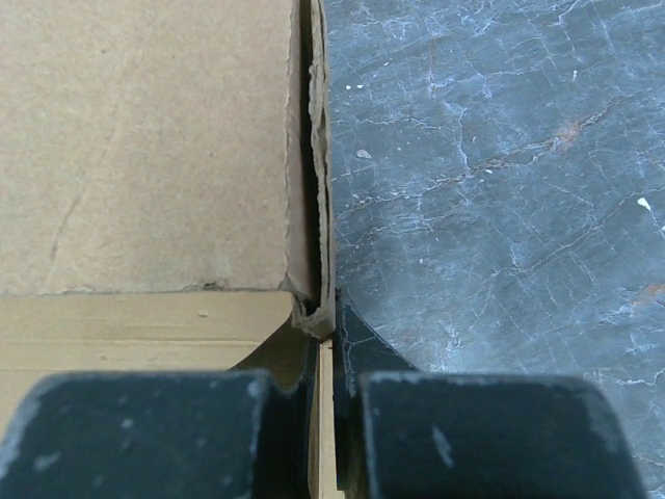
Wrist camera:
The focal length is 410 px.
the depth at the point at (445, 89)?
9.9 in
For this photo, is the point at (647, 386) or the point at (387, 79) closer to the camera?
the point at (647, 386)
Estimate the camera's range to the point at (572, 48).
9.6 in
What is the distance between the point at (445, 89) and the point at (572, 48), measured point to point?
3.1 in
Find the depth of the point at (569, 271).
8.8 in
Estimate how far from the lens the point at (170, 474) is.
1.2 in
